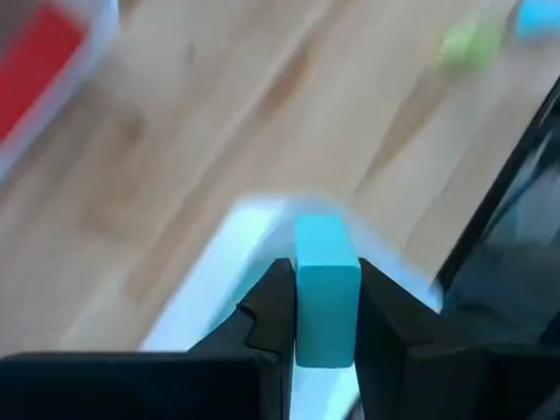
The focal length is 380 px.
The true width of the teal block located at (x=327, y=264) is 0.5 inches.
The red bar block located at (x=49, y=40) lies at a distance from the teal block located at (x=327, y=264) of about 7.0 inches.
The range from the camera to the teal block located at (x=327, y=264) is 3.5 inches.
